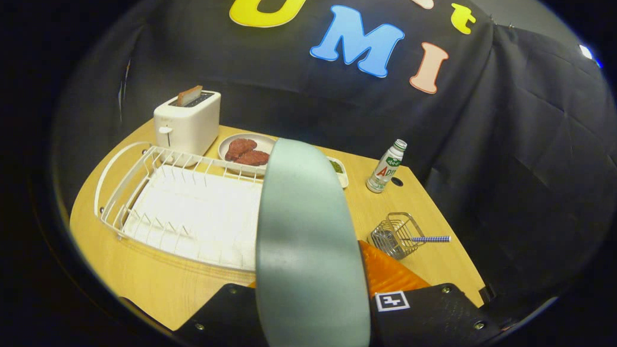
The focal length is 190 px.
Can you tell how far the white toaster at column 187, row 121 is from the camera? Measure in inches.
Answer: It's 14.1 in away.
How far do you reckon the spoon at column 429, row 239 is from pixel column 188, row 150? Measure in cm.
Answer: Close to 56.8 cm.
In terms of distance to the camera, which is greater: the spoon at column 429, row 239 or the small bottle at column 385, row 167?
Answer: Looks like the small bottle.
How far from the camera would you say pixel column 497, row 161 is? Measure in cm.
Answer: It's roughly 59.6 cm from the lens.
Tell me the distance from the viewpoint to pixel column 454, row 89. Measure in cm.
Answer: Approximately 72.0 cm.
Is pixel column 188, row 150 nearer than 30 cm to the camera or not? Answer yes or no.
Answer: no
